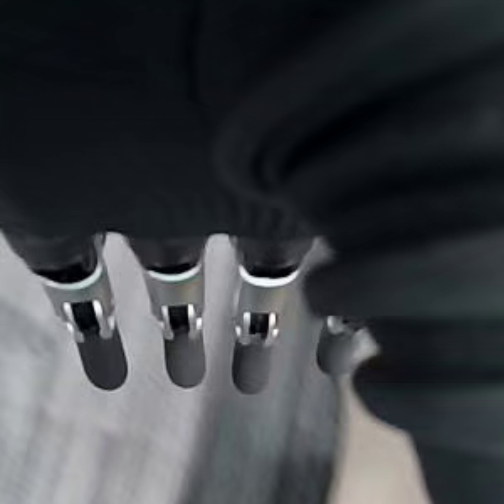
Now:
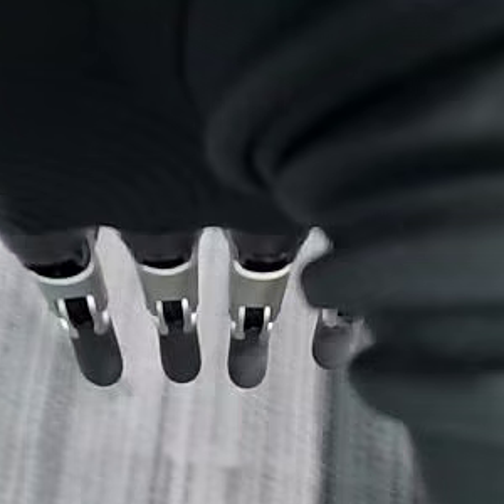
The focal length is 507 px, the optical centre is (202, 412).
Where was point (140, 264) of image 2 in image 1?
on the gripper
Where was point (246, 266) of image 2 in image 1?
on the gripper
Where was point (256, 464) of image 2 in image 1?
[136, 436]
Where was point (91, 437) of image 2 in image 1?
out of view
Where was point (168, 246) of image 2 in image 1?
on the gripper
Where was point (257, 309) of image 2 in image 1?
on the gripper
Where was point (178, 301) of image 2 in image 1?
on the gripper
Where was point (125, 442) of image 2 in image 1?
[7, 392]
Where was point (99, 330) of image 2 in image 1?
on the gripper
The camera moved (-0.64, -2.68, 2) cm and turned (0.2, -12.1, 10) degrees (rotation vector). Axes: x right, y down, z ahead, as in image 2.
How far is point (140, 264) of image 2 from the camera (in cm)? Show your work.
Match in image 1: it moves with the camera, so can't triangulate
Depth by eye ≈ 14.6 cm
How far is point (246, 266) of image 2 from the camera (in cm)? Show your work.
Match in image 1: it moves with the camera, so can't triangulate
Depth by eye ≈ 14.1 cm
